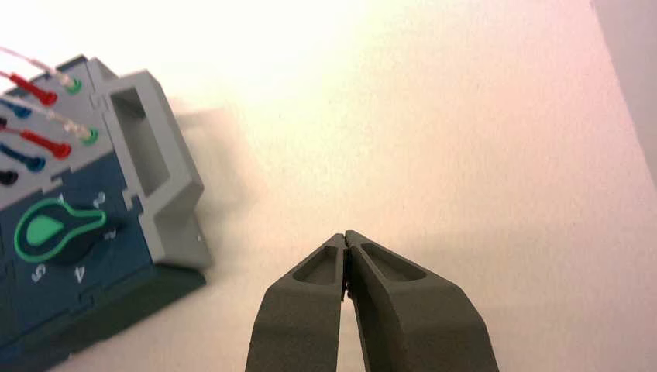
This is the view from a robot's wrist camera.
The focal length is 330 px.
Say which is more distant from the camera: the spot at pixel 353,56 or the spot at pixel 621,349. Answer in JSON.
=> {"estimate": "spot at pixel 353,56"}
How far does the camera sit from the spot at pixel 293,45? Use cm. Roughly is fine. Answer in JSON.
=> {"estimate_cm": 37}
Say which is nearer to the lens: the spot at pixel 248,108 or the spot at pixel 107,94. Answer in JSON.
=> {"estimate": "spot at pixel 107,94"}
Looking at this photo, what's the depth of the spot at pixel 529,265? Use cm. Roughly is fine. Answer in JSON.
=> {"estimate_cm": 27}
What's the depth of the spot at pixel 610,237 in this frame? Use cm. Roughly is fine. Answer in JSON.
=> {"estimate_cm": 27}
